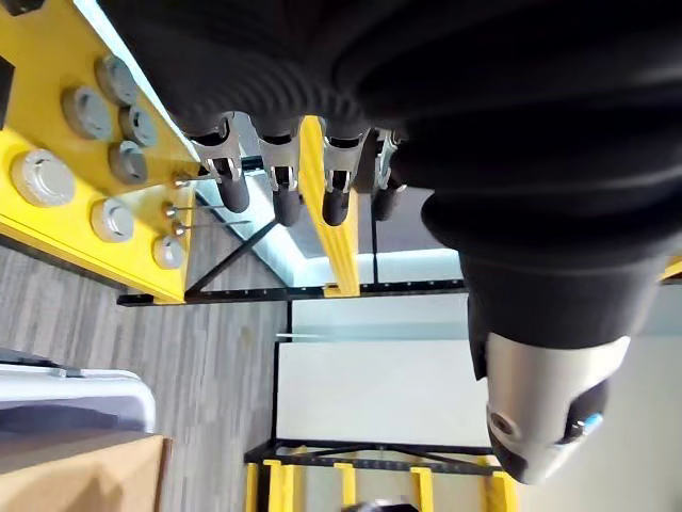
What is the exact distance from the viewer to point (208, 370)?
1.329m

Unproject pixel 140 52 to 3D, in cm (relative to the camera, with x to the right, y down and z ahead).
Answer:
(-4.4, -4.6, 6.8)

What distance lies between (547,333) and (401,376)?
2.155 m

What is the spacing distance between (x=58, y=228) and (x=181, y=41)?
661 mm

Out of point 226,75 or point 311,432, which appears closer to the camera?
point 226,75

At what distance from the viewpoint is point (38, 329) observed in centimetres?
69.1

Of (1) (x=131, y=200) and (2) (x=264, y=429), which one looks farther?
(2) (x=264, y=429)

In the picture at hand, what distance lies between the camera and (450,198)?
0.208 ft

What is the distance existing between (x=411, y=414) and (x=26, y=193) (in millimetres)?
2040

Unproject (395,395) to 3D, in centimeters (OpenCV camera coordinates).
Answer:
(30.6, 81.2, 205.8)

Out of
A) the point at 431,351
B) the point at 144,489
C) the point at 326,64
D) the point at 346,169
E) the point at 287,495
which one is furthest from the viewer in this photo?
the point at 431,351

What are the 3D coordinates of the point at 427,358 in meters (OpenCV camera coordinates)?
(0.519, 0.590, 2.090)

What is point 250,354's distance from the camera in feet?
5.788

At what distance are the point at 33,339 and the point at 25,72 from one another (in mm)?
521

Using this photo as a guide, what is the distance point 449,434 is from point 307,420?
0.886m

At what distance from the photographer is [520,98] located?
1.72 inches

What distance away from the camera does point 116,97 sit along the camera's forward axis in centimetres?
63.9

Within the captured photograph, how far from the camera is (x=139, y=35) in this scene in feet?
0.205

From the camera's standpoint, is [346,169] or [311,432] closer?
[346,169]

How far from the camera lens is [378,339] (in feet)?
7.254

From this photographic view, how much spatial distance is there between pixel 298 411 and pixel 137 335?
140.3 cm

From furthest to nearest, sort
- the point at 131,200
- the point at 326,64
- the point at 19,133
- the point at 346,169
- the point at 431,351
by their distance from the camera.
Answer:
the point at 431,351 → the point at 131,200 → the point at 19,133 → the point at 346,169 → the point at 326,64

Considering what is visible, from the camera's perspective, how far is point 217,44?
6.2 centimetres
